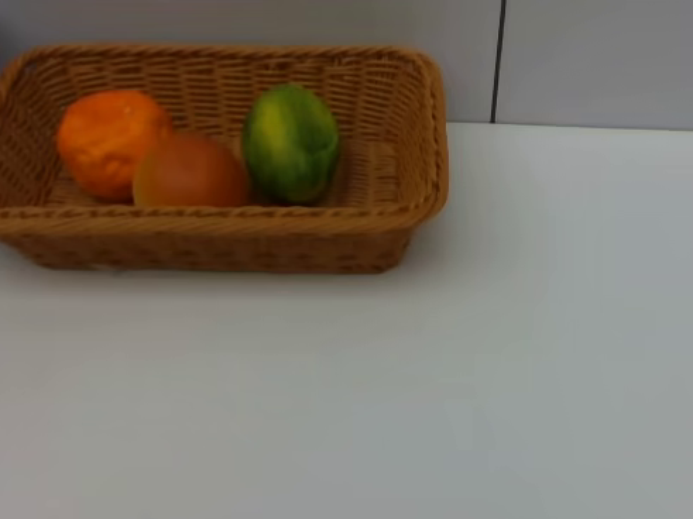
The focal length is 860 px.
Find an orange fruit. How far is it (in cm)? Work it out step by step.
Location: (109, 130)
Endpoints: (79, 184), (137, 92)
Span in the image = √((137 - 79)² + (184 - 92)²) = 109 px
Physical span ≈ 6.9 cm
Depth = focal length × physical span / span in the image = 860 × 6.9 / 109 = 54.4 cm
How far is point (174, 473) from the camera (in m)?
0.439
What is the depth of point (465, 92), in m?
0.640
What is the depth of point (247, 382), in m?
0.481
